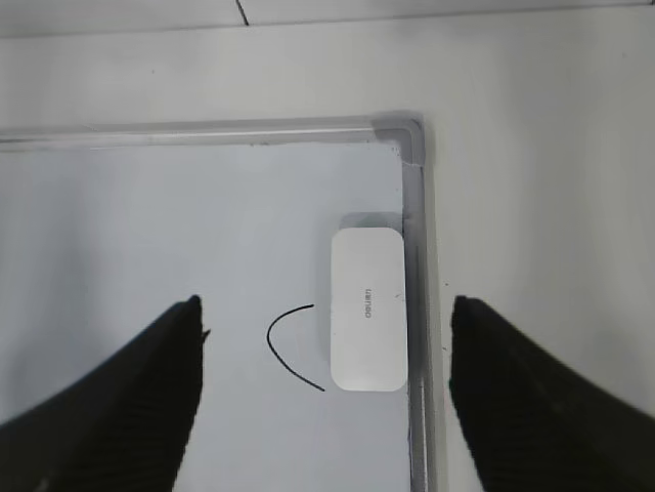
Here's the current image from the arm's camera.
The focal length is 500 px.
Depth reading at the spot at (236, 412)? 43.0 cm
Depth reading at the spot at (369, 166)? 46.5 cm
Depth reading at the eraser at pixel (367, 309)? 40.6 cm
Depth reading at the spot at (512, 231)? 44.1 cm
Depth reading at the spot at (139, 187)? 49.2 cm
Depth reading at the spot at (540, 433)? 7.7 cm
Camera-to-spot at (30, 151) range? 51.9 cm
